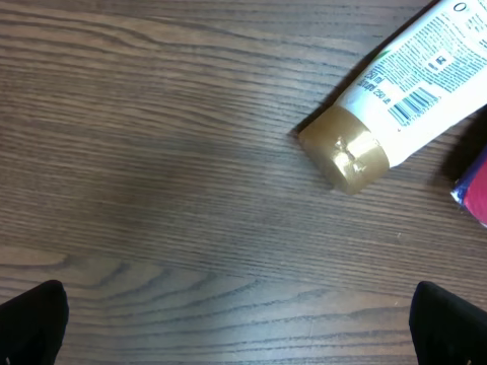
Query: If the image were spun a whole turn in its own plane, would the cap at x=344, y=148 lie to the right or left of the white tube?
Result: left
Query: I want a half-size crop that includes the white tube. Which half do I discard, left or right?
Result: left
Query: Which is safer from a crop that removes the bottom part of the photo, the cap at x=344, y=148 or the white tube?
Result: the white tube
